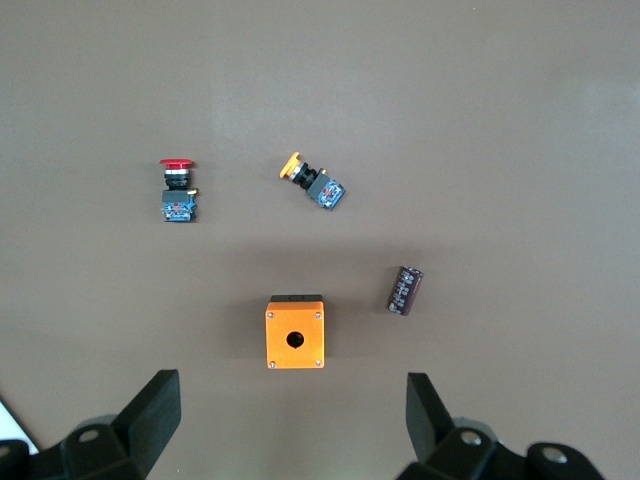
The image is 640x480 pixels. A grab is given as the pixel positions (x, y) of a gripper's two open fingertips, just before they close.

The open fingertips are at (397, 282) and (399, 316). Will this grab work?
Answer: No

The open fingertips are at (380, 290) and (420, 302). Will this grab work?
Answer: Yes

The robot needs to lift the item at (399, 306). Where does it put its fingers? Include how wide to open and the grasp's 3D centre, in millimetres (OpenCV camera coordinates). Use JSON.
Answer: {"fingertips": [[387, 283], [419, 293]], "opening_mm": 48, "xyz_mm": [111, 64, 532]}

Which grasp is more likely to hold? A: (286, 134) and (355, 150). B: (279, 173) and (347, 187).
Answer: B

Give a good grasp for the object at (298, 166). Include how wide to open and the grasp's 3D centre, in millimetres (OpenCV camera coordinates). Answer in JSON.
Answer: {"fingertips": [[301, 198], [327, 162]], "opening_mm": 58, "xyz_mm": [-11, -79, 502]}

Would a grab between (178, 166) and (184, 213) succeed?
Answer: No

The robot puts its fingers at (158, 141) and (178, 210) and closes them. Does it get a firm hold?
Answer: No

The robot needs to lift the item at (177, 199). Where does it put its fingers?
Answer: [[159, 190], [204, 190]]

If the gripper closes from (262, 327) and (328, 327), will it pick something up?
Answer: Yes

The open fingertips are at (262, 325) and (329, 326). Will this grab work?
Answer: Yes

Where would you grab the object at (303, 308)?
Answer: [[262, 330], [330, 328]]

